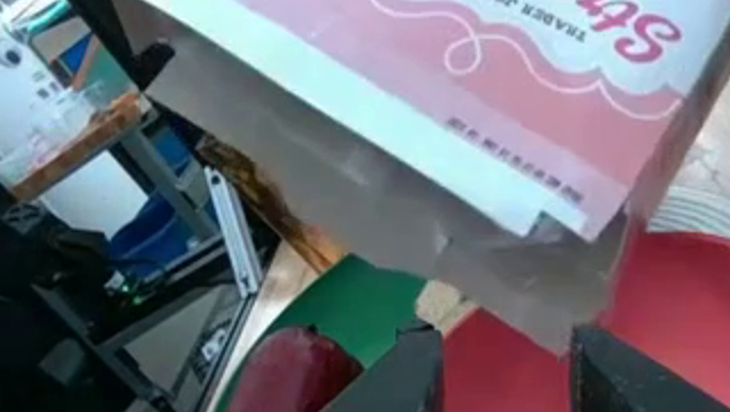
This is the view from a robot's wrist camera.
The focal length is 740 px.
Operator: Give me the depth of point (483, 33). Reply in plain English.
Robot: From the lens, point (483, 33) is about 8.0 inches away.
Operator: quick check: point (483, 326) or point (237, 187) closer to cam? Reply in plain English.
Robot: Between point (483, 326) and point (237, 187), the one more in the foreground is point (483, 326).
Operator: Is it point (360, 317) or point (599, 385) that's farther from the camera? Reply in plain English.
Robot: Of point (360, 317) and point (599, 385), the one with the larger depth is point (360, 317).
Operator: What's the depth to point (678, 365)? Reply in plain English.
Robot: The depth at point (678, 365) is 10.6 inches.
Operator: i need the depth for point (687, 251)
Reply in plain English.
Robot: The camera's distance to point (687, 251) comes out to 9.9 inches.
